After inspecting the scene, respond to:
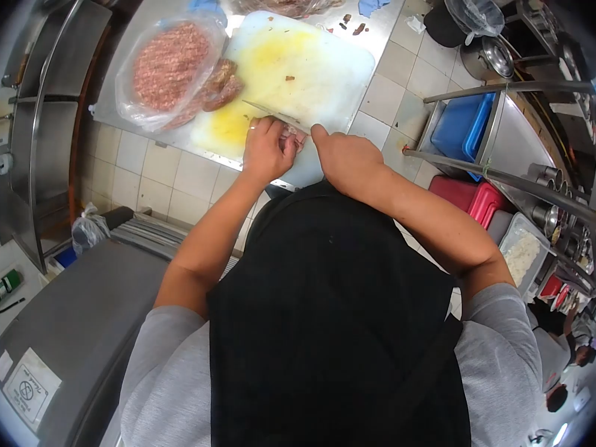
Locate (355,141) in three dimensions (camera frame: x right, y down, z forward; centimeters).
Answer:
(9.0, -12.9, 33.6)

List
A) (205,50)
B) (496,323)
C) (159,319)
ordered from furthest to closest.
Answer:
1. (205,50)
2. (159,319)
3. (496,323)

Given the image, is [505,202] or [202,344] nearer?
[202,344]

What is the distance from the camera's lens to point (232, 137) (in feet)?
1.62

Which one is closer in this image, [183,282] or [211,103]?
[183,282]

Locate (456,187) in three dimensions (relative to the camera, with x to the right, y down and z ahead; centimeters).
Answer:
(111.5, -25.1, 131.3)

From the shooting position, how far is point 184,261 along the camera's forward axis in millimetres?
339

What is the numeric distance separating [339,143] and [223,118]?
0.974 ft

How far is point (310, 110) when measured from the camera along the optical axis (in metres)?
0.47

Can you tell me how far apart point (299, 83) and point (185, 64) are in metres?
0.27

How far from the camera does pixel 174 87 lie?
39.9cm

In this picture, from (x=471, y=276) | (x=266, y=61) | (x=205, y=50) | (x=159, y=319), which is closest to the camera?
(x=159, y=319)

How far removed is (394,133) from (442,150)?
0.33 metres

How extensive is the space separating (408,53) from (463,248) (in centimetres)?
145.3

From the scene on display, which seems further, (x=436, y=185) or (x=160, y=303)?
(x=436, y=185)

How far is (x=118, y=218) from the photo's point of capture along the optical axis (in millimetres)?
1171

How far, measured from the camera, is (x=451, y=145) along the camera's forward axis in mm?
984

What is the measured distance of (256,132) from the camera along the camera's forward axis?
1.423 feet

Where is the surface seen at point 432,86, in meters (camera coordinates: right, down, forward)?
(0.897, -0.911, 1.129)

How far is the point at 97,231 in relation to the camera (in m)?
0.98

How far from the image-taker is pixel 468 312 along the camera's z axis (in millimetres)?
232

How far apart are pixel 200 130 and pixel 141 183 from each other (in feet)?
4.23

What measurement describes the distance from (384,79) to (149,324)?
153.3 centimetres
